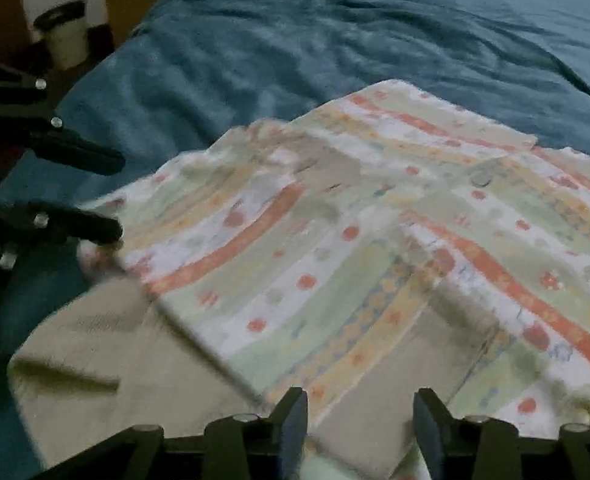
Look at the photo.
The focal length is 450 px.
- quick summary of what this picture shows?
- Black gripper fingers at the left and bottom edges around a rumpled, patterned piece of fabric lying on a dark teal cloth.
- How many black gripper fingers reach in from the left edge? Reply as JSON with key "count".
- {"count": 2}
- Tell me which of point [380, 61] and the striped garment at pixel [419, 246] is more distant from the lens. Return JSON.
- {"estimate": "point [380, 61]"}
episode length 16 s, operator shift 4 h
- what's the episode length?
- 16 s
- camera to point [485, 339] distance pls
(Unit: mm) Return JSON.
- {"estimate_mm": 186}
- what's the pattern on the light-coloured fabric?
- pastel and orange-red stripes with dots
